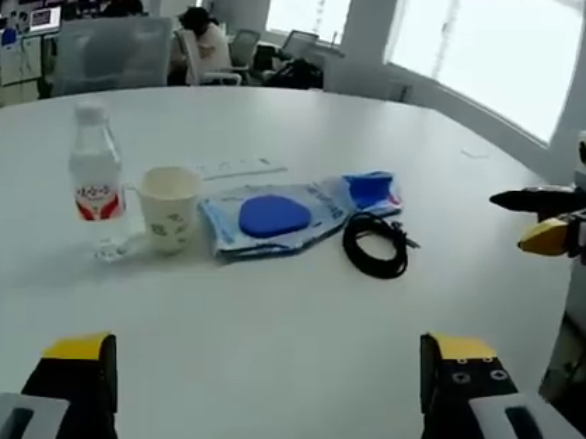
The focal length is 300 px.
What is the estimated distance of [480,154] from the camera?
101.5 cm

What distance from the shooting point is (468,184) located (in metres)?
0.71

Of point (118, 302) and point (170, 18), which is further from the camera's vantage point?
point (170, 18)

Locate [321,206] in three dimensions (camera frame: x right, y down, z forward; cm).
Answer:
(4.4, -1.9, 45.7)

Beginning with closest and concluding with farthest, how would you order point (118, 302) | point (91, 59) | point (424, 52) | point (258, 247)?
point (118, 302) < point (258, 247) < point (91, 59) < point (424, 52)

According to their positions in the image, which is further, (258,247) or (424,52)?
(424,52)

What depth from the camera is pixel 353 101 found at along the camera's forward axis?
1.15m

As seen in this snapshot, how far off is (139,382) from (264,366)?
4.53 inches

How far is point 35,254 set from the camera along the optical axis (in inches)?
10.56

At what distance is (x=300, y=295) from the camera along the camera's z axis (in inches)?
13.01

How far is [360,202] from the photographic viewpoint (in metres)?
0.48

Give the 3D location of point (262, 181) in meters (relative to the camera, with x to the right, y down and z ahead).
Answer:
(-0.052, -0.064, 0.505)

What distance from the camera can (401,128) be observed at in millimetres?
981

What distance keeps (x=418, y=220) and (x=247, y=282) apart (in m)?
0.33

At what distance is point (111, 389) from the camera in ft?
0.24

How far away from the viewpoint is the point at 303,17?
3323 mm

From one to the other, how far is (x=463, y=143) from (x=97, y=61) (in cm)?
147.4

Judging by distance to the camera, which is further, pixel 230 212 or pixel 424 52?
pixel 424 52

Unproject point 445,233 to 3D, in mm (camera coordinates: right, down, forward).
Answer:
(275, 29, 490)

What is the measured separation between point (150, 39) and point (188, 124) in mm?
548

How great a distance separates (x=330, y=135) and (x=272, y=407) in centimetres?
66.2

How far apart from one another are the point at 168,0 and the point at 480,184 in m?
5.82

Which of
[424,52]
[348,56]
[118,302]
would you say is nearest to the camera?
[118,302]
